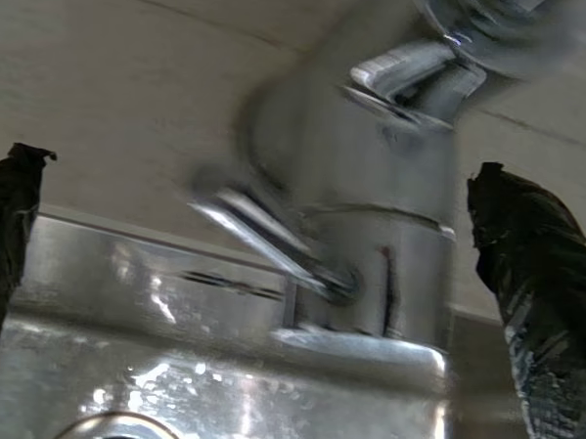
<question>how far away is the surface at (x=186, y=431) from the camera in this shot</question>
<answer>Close to 39.0 cm.</answer>
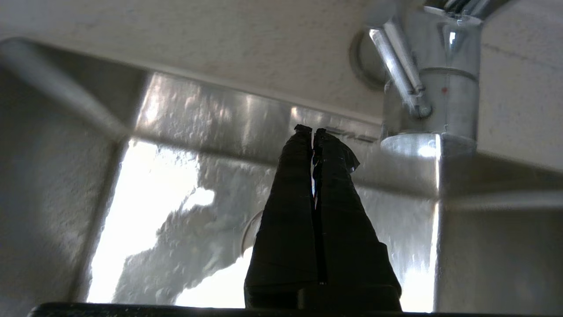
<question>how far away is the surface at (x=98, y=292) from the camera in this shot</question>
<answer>Close to 32.9 cm.</answer>
